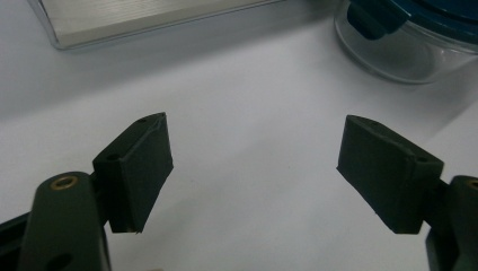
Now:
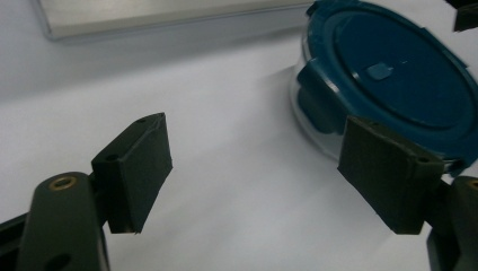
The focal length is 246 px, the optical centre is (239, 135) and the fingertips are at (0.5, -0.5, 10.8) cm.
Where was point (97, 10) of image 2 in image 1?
[103, 15]
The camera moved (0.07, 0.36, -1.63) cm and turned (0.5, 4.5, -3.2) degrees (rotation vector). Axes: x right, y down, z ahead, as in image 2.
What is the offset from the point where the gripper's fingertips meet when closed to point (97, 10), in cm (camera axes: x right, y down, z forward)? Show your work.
In image 1: (103, 15)
Lens distortion: small
Corrected for the turn = (103, 15) rotated by (-0.5, -4.5, 3.2) degrees = (85, 4)
Shift in x = 85 - 97 = -12 px
Pixels from centre = 85 - 239 = -154 px
Depth = (focal length * move right - pixels from centre * move ahead) / shift = (246 * 0.07 - (-154) * (-1.63)) / (-12) = (17.22 - 251.02) / (-12) = -233.8 / (-12) = 19.5 cm
Right of the camera: about -11.4 cm
Down from the camera: about -10.0 cm
Offset = (right, down, depth) - fingertips = (-11.4, -10.0, 19.5) - (0.5, -0.5, 10.8) = (-11.9, -9.5, 8.7) cm
Would the fingertips close on that exact spot? no
